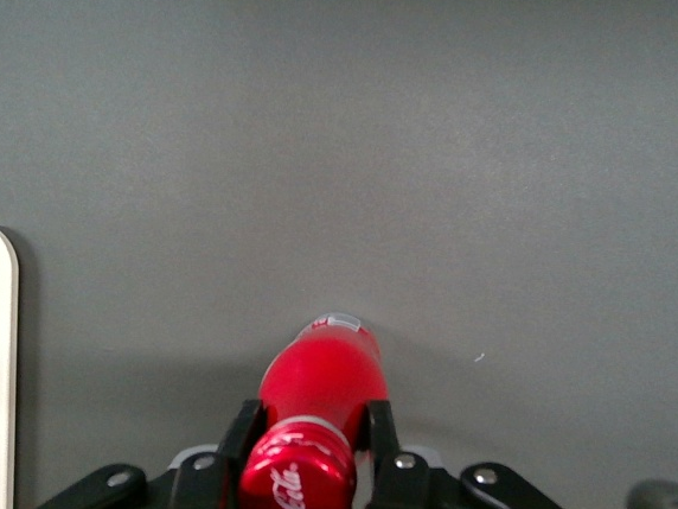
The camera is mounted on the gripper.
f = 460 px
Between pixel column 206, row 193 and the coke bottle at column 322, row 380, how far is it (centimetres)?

About 19 centimetres.

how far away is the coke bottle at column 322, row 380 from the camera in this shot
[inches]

Approximately 6 inches.

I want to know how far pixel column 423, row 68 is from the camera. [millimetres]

Depth: 292 millimetres.

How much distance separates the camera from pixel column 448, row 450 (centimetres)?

It's about 28 centimetres away.

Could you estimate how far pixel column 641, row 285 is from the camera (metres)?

Around 0.28 metres.

